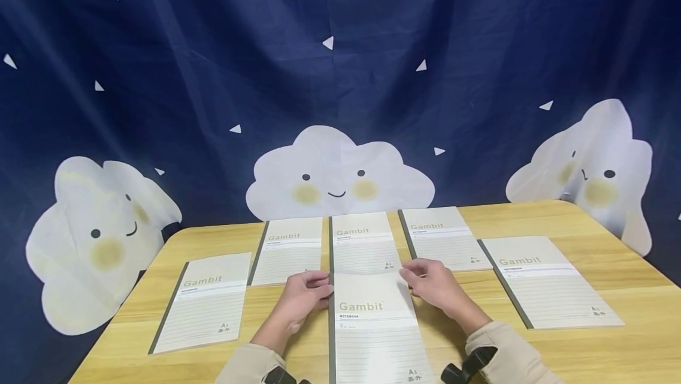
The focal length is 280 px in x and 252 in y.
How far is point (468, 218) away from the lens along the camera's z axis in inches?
25.72

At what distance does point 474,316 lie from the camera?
38.0 cm

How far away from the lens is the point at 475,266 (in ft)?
1.771

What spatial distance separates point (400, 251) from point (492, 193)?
285mm

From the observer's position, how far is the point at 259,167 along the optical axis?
2.124 ft

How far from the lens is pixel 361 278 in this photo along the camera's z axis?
534 millimetres

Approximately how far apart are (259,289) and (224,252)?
0.147 metres

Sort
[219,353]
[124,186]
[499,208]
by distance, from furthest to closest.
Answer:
[499,208]
[124,186]
[219,353]

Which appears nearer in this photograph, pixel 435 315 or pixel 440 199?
pixel 435 315

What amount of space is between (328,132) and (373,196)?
0.206 meters

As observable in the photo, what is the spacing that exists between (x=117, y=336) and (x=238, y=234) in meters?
0.289

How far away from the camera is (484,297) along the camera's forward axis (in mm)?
483

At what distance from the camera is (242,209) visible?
2.316 feet

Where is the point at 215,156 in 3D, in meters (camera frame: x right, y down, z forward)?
(-0.273, -0.086, 0.617)

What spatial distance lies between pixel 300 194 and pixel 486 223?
43.5 centimetres

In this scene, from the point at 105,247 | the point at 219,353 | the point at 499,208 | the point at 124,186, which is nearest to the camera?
the point at 219,353

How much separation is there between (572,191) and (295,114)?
28.43 inches

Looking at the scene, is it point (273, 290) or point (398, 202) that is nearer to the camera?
point (273, 290)

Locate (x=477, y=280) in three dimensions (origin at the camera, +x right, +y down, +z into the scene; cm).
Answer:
(25.5, 18.2, 51.8)

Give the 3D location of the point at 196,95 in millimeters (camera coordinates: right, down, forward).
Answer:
(-271, -202, 534)

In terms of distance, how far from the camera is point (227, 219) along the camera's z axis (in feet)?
2.364

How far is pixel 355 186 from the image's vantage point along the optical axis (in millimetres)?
669
